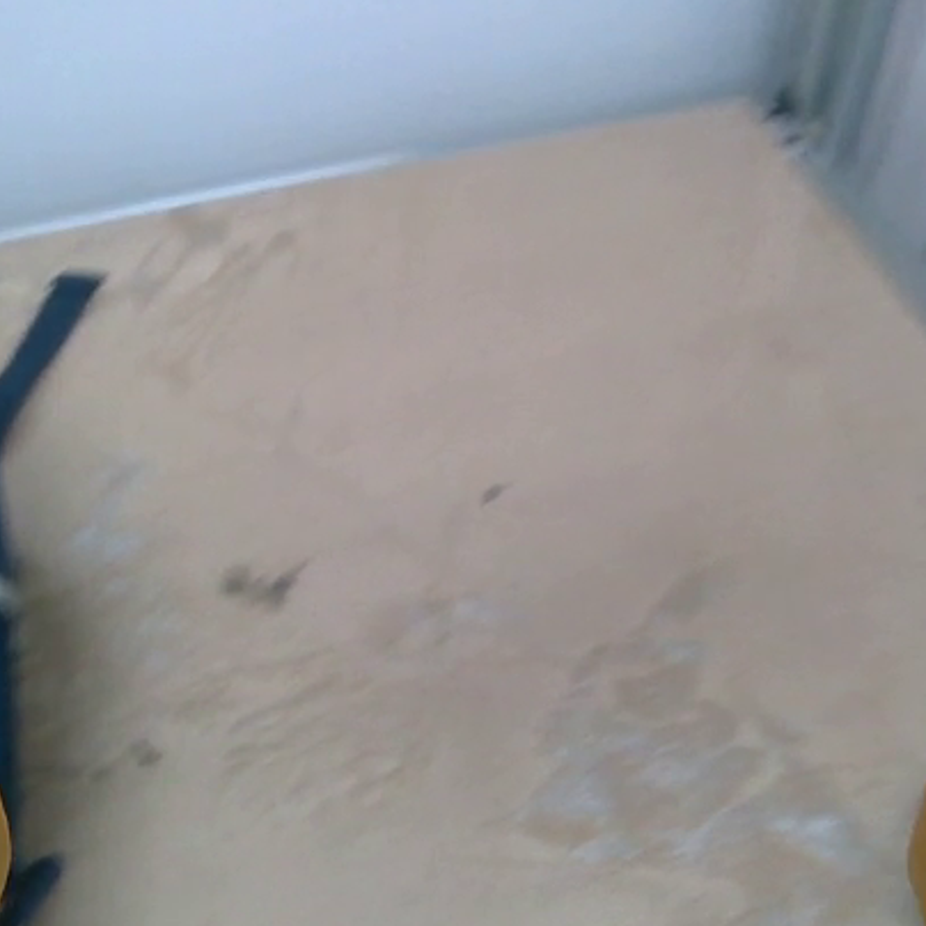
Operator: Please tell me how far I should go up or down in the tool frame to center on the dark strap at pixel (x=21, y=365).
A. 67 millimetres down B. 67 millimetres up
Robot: A
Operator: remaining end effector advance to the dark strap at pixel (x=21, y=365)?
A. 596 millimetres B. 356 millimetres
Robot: B
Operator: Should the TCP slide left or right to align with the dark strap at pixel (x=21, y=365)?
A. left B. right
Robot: A
